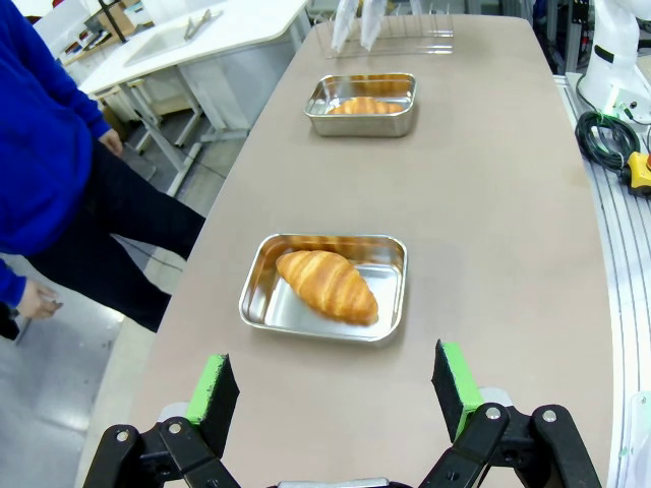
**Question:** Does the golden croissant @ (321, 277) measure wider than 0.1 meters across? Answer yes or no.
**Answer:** no

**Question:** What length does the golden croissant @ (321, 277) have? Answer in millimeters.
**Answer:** 126 millimeters

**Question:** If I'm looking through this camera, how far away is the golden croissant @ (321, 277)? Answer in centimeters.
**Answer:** 42.2 centimeters

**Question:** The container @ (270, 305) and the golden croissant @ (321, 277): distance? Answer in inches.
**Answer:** 3.5 inches

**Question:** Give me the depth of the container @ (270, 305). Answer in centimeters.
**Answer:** 46.7 centimeters

